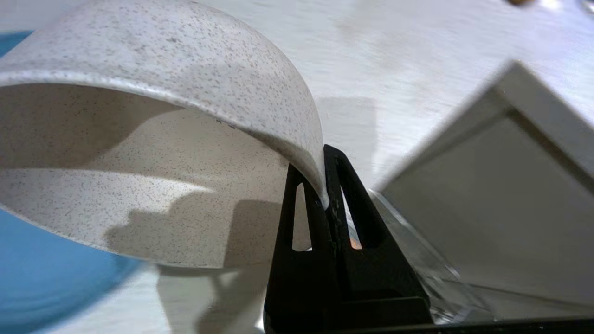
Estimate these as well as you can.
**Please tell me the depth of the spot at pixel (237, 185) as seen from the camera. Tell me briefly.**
Looking through the camera, the spot at pixel (237, 185) is about 17.5 centimetres away.

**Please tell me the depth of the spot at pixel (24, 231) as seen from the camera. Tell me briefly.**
Looking through the camera, the spot at pixel (24, 231) is about 21.0 centimetres away.

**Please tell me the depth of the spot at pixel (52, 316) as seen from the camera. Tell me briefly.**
Looking through the camera, the spot at pixel (52, 316) is about 19.9 centimetres away.

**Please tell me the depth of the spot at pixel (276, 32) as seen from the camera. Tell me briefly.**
Looking through the camera, the spot at pixel (276, 32) is about 27.7 centimetres away.

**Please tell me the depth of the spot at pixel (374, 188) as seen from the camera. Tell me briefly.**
Looking through the camera, the spot at pixel (374, 188) is about 26.0 centimetres away.

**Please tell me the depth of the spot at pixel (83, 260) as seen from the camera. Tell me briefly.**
Looking through the camera, the spot at pixel (83, 260) is about 20.8 centimetres away.

